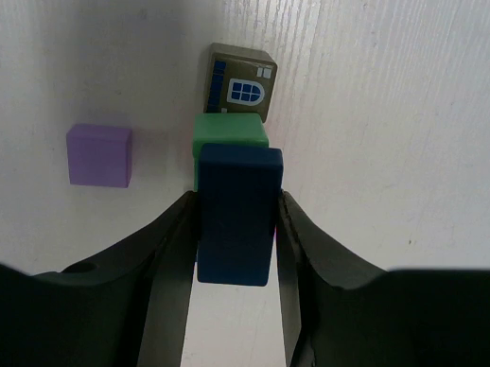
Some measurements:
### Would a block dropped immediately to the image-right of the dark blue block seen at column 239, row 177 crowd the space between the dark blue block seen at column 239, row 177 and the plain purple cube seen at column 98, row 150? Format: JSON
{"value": "no"}

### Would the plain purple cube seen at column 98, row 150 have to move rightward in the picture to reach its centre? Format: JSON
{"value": "yes"}

